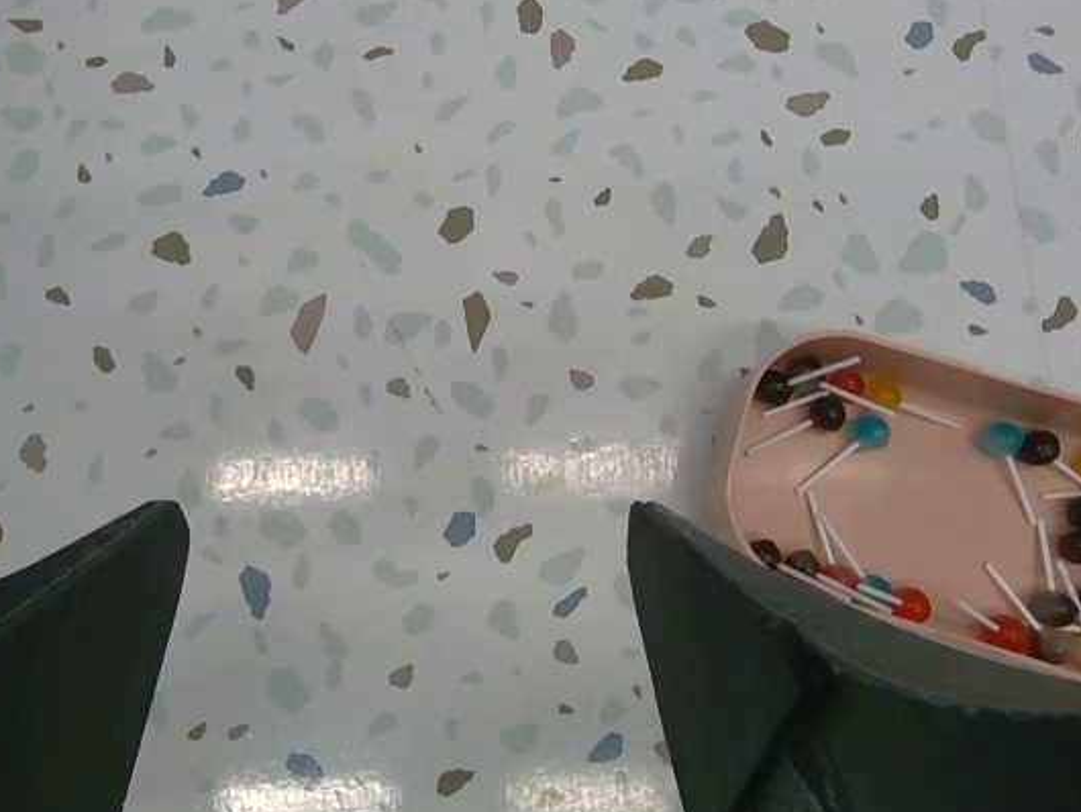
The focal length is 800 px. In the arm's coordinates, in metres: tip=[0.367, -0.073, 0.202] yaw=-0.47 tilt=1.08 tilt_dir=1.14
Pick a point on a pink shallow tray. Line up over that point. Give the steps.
Pink shallow tray: pixel (927, 509)
Where the gripper would land: (450, 551)
Gap right in the picture ~ 0.196 m
Gap up in the picture ~ 0.016 m
Picture right, in the arm's axes = (cos(yaw), sin(yaw)) = (cos(-0.47), sin(-0.47)) = (0.892, -0.453)
Picture up, in the arm's axes = (-sin(yaw), cos(yaw)) = (0.453, 0.892)
Move = gap right * picture right + gap up * picture up = 0.196 * (0.892, -0.453) + 0.016 * (0.453, 0.892) = (0.182, -0.075) m
Target = tip + move = (0.367, -0.073) + (0.182, -0.075) = (0.549, -0.148) m
Length of the move = sqrt(0.182**2 + (-0.075)**2) = 0.197 m
Lined up to begin with (within 0.02 m)? 0.197 >= 0.02, so no
